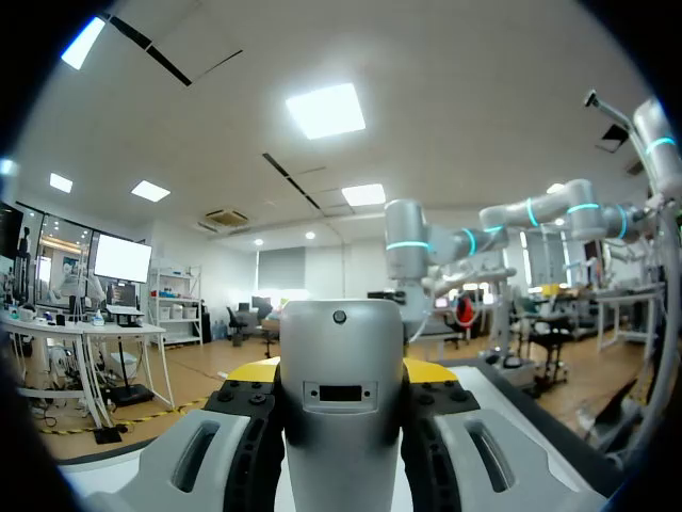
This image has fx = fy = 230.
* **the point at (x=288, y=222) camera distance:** 4.5 meters.
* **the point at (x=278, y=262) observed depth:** 5.5 meters.
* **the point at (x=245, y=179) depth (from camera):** 2.8 meters.
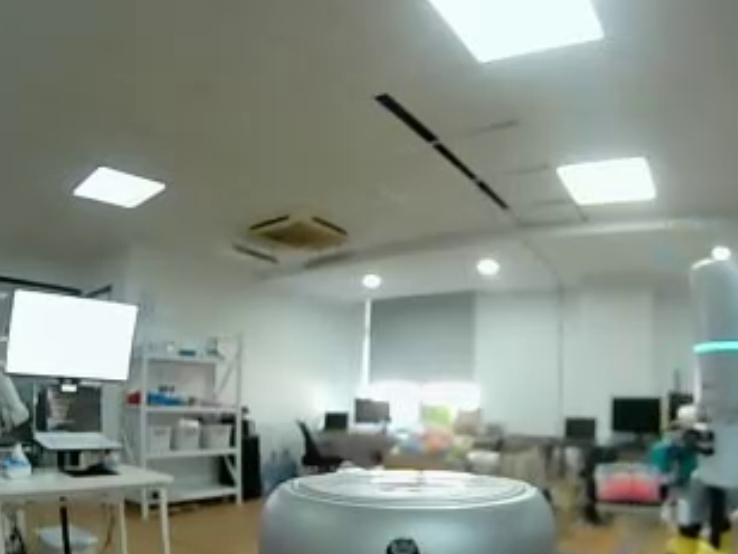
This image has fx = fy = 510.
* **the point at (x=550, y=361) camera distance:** 5.0 meters.
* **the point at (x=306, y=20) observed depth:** 2.1 meters.
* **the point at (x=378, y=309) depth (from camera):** 6.1 meters.
